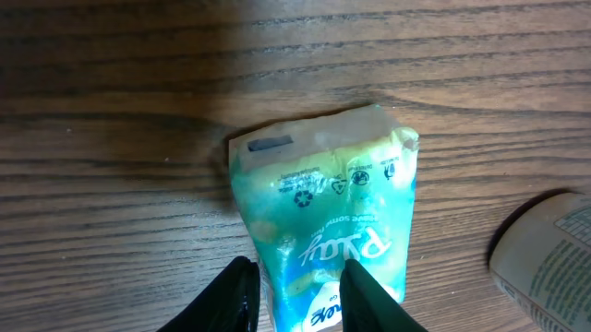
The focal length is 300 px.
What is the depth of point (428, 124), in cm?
11.2
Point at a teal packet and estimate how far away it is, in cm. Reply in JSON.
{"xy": [323, 170], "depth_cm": 7.9}
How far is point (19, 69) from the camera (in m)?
0.07
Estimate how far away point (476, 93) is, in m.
0.11
